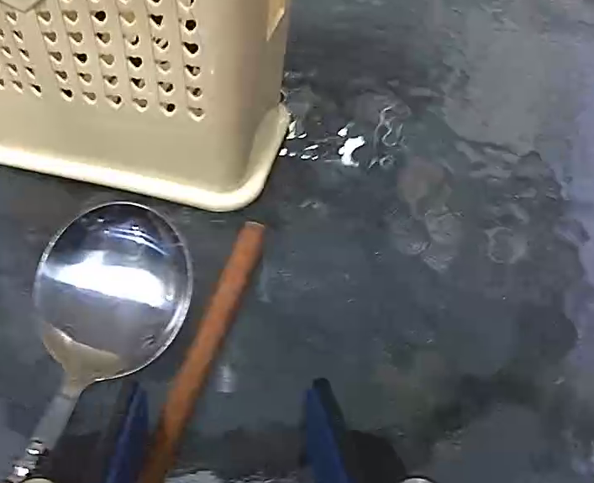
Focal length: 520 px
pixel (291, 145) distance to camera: 197 millimetres
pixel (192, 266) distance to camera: 157 millimetres
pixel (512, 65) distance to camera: 258 millimetres
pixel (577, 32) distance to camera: 309 millimetres
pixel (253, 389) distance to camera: 134 millimetres
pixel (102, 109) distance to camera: 149 millimetres
